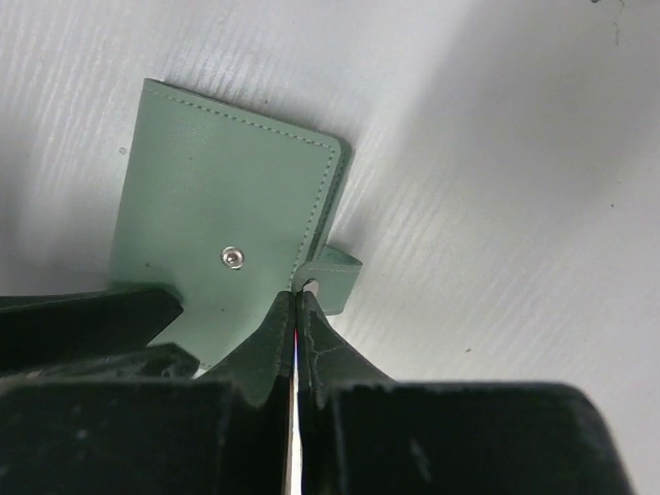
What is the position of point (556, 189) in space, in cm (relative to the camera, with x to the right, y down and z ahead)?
(8.5, -2.2, 17.4)

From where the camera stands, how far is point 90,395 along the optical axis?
32mm

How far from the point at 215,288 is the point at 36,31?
11.6cm

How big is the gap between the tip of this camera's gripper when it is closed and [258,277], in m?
0.023

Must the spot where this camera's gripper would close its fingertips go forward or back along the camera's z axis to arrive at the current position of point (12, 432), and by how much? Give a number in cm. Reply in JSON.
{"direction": "back", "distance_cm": 11.9}

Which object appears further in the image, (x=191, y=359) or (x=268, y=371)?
(x=191, y=359)

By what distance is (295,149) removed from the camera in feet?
0.501

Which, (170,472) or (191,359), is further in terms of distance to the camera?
(191,359)

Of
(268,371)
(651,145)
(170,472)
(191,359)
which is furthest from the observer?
(651,145)

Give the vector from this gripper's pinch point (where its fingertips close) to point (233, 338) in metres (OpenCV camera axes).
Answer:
(-0.026, 0.019, 0.024)

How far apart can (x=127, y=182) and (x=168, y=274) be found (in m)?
0.039

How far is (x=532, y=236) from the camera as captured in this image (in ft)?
0.587

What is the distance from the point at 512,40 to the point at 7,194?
0.203m

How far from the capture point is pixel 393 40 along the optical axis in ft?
0.521

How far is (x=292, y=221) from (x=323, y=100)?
0.046 meters

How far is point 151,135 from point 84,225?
51 mm

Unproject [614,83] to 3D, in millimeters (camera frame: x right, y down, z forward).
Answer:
(100, -58, 163)

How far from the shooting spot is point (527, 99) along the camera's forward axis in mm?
164

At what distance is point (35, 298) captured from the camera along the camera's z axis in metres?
0.147

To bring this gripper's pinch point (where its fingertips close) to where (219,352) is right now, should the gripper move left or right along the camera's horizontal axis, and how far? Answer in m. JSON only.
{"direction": "left", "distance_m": 0.033}

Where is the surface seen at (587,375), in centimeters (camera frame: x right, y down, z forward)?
(10.9, 5.5, 19.6)

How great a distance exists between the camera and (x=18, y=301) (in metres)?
0.143

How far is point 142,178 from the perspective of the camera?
165 millimetres

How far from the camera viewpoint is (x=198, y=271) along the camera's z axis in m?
0.169

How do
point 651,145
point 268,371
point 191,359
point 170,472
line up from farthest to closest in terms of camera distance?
point 651,145 > point 191,359 > point 268,371 > point 170,472

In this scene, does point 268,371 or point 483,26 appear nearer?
point 268,371

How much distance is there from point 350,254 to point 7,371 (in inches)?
5.07
